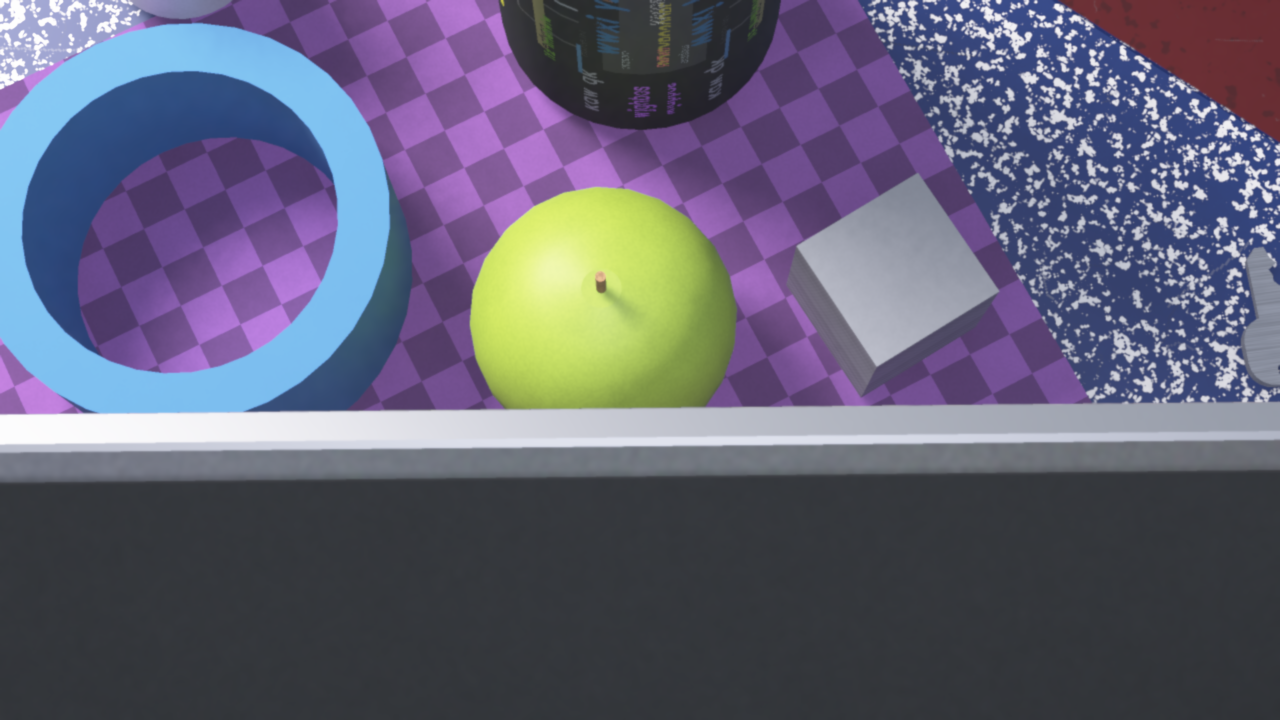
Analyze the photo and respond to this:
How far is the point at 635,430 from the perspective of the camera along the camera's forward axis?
31.9cm

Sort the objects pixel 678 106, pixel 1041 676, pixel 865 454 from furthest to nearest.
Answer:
pixel 678 106, pixel 1041 676, pixel 865 454

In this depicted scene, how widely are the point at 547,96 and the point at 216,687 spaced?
208mm

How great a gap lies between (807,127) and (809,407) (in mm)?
217

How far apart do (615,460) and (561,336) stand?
0.135 meters

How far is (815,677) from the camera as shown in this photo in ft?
1.216

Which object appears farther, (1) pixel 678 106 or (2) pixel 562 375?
(1) pixel 678 106

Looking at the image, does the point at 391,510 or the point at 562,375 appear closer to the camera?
the point at 391,510

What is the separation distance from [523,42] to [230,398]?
11.8cm

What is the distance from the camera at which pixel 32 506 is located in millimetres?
328

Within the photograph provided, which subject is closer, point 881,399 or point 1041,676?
point 1041,676

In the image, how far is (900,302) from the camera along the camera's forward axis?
47.9cm

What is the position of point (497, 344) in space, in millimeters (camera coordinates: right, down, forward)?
(-34, -4, 463)

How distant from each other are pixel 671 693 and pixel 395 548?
0.068 meters

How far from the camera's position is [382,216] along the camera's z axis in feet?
1.546

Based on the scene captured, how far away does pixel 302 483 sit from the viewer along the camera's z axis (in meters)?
0.324

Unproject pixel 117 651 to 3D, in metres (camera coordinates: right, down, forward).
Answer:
(-0.096, 0.054, 0.362)

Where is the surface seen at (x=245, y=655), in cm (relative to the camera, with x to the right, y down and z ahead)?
(-7.3, 5.5, 36.3)

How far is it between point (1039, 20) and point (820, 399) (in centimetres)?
12.3

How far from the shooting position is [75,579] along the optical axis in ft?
1.130

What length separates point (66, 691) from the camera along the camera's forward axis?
0.372 m

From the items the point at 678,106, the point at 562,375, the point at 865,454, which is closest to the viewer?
the point at 865,454

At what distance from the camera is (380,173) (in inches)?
18.65
